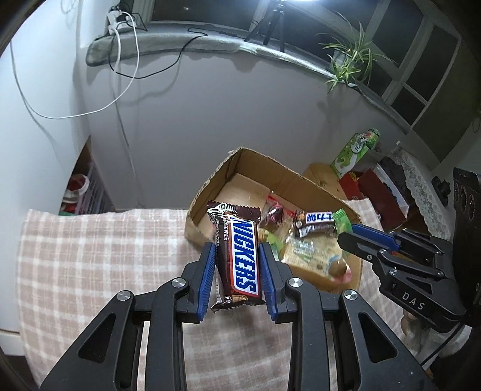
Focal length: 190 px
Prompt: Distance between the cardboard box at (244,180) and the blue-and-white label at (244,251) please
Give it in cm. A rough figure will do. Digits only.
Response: 24

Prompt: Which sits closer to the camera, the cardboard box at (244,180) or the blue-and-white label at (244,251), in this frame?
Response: blue-and-white label

